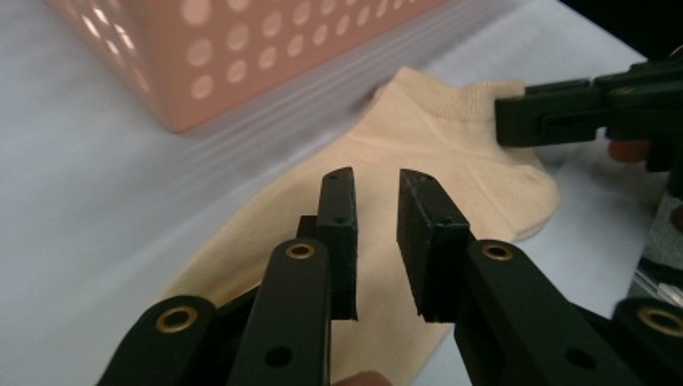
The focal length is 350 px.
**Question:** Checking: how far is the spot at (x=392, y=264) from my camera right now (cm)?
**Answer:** Somewhere near 11.8 cm.

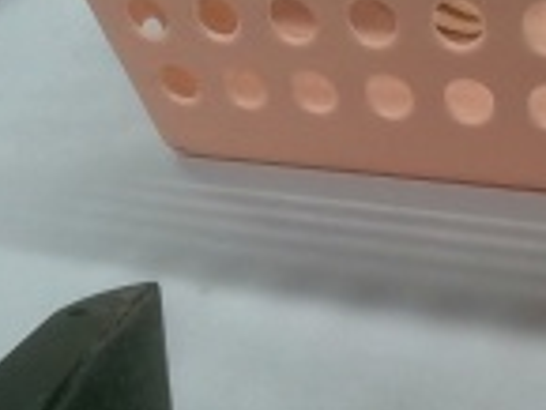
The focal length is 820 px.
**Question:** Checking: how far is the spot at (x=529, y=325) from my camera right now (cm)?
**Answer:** Somewhere near 13.2 cm.

